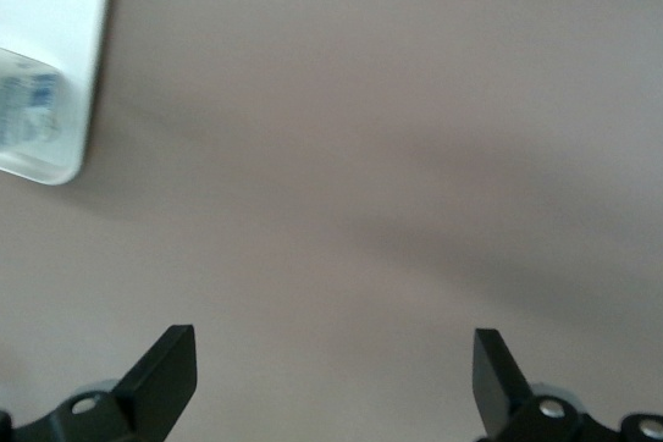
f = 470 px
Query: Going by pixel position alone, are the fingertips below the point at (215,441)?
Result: No.
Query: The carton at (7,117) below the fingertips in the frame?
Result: No.
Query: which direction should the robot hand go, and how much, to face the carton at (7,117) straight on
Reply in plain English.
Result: The move is 28.8 centimeters left and 7.5 centimeters up.
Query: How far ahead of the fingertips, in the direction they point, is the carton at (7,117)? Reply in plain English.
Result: 23.8 centimeters ahead.
